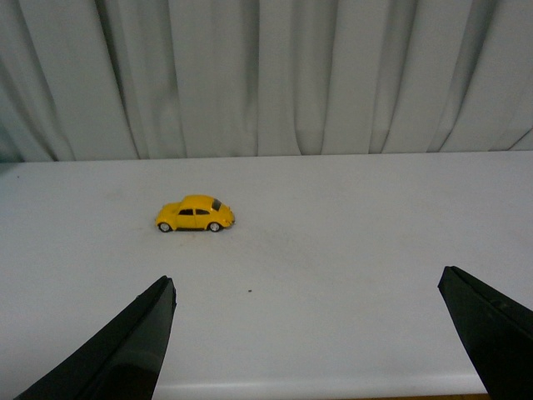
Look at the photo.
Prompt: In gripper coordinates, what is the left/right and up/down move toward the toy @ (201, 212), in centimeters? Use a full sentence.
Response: Move the gripper 10.7cm to the left and 18.9cm down.

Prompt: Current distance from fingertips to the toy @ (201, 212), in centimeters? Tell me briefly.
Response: Distance from the fingertips to the toy @ (201, 212): 41.0cm.

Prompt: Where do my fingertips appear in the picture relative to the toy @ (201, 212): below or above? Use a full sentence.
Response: The fingertips appear below the toy @ (201, 212) in the picture.

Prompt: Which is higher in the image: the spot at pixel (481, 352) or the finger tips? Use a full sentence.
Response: In the image, the finger tips appear higher than the spot at pixel (481, 352).

